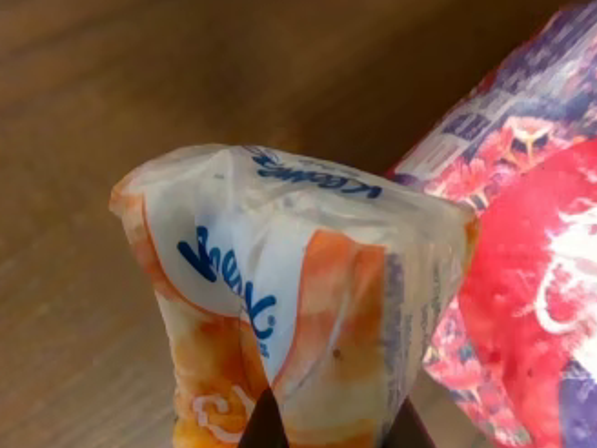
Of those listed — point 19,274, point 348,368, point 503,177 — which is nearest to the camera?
point 348,368

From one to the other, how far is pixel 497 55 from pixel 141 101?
0.126 m

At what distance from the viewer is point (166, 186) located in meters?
0.092

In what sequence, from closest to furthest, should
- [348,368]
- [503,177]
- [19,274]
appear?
[348,368] < [503,177] < [19,274]

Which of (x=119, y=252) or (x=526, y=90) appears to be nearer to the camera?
(x=526, y=90)

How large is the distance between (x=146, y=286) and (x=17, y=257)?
0.042m

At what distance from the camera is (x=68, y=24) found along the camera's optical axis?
0.639 feet

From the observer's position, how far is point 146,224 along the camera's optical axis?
95 millimetres

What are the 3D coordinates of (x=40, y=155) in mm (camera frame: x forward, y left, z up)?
(195, 84, 22)

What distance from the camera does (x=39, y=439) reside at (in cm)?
19.8

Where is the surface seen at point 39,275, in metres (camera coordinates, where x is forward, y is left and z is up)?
(0.197, 0.085, -0.017)

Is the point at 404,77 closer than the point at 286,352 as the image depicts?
No

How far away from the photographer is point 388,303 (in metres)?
0.069

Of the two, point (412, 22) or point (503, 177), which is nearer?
point (503, 177)

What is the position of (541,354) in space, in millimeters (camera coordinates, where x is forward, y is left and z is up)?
(154, -64, -34)

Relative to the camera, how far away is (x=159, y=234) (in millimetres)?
94

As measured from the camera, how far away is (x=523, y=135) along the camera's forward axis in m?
0.155

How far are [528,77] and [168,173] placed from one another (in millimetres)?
112

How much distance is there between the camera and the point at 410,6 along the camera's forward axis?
0.671 ft

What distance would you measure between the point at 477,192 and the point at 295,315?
0.096m

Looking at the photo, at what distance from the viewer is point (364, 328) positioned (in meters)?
0.069

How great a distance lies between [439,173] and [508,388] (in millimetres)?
61

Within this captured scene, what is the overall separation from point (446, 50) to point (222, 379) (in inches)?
5.87
